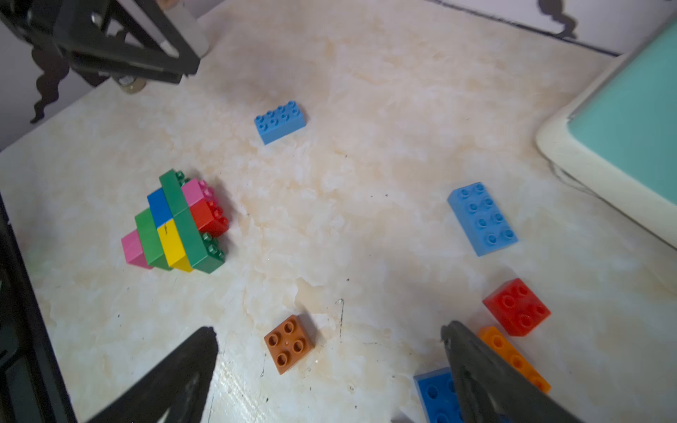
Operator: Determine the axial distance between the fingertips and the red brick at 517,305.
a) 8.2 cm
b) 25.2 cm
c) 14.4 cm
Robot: a
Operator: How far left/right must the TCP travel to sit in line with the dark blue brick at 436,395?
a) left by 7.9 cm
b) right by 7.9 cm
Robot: b
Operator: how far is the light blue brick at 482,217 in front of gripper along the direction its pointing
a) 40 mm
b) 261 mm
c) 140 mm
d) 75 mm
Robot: c
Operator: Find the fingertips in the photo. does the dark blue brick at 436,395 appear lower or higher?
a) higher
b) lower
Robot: b
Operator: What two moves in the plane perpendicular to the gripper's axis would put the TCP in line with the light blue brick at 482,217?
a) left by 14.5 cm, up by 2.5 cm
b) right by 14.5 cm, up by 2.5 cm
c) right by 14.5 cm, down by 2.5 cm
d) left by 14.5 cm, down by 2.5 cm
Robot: c
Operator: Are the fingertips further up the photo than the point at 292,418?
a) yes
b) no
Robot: a
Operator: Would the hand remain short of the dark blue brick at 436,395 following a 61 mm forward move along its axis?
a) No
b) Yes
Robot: a
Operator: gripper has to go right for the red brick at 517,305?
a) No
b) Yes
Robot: b
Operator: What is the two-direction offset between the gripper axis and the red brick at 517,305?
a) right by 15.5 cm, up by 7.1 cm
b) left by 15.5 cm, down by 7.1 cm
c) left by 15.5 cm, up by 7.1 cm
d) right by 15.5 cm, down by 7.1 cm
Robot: d
